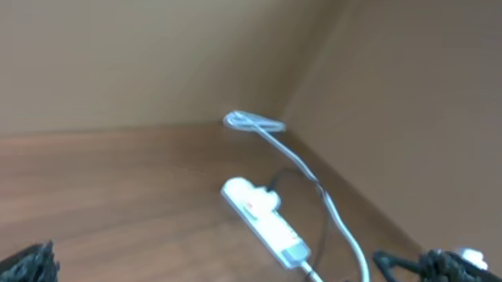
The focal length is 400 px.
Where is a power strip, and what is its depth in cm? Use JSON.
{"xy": [253, 200], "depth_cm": 71.9}
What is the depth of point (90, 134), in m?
0.748
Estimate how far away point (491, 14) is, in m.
0.848
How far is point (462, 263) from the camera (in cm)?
8.5
